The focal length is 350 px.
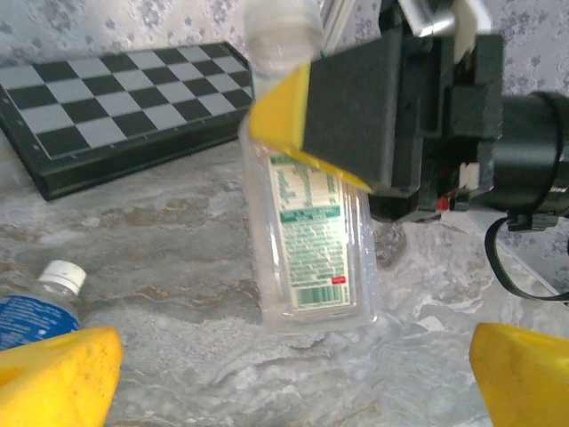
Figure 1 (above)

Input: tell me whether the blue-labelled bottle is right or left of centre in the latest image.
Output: left
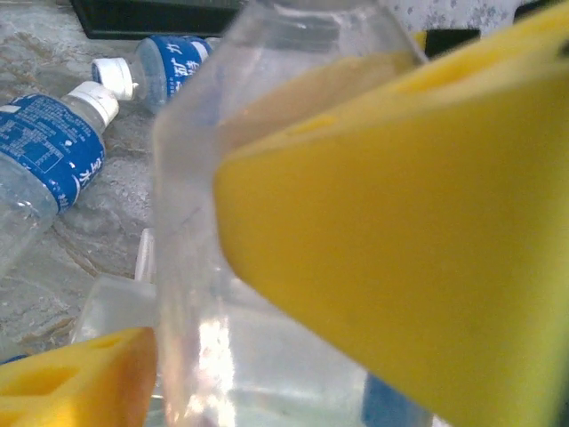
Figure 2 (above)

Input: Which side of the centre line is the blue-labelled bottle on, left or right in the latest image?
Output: left
